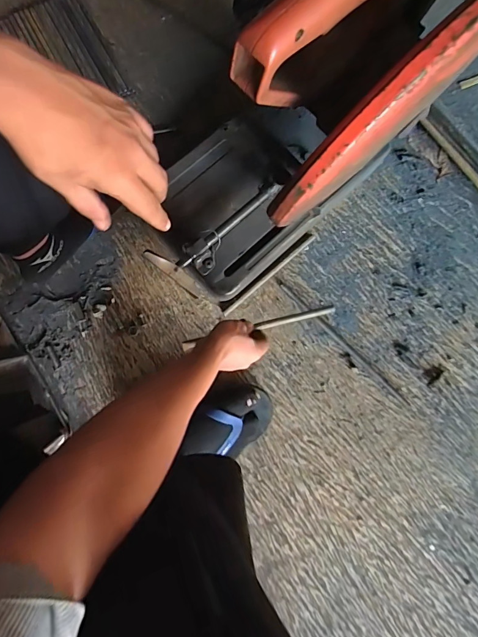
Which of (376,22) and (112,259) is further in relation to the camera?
(112,259)

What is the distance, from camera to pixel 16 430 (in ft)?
1.375

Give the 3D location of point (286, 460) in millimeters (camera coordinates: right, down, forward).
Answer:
(69, 224, 712)

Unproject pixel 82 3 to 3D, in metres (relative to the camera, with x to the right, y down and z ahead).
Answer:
(-0.361, -0.733, 0.654)

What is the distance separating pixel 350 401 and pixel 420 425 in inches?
4.84

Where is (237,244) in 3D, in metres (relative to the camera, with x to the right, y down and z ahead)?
(-0.008, -0.138, 0.634)

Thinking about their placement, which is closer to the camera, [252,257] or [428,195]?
[252,257]

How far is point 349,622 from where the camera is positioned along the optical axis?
724 millimetres

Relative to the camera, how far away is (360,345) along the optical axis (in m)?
0.731

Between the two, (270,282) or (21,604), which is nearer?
(21,604)

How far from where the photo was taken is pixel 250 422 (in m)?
0.666

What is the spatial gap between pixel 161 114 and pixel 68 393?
1.897 ft

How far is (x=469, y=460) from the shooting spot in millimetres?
753

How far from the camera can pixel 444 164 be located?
760 millimetres

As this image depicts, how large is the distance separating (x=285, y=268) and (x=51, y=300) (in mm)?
455

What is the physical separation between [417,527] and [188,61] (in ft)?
3.122

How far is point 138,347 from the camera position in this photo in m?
0.678

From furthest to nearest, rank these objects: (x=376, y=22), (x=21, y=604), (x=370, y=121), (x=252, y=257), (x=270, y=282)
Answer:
(x=270, y=282), (x=252, y=257), (x=376, y=22), (x=370, y=121), (x=21, y=604)

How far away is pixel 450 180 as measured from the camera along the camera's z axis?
2.500ft

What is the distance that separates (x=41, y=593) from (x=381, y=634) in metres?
0.673

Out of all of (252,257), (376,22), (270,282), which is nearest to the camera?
(376,22)

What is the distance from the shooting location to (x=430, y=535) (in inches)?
29.12

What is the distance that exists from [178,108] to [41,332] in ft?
1.721
